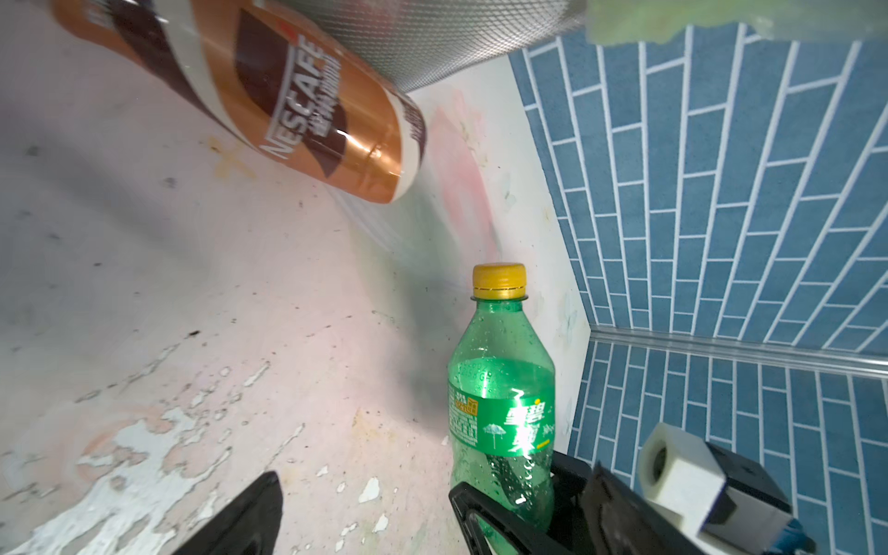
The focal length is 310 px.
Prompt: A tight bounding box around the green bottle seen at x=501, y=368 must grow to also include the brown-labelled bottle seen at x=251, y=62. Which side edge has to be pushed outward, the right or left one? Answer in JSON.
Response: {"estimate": "left"}

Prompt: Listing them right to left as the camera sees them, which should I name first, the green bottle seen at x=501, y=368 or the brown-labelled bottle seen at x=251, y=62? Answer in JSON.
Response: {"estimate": "the green bottle"}

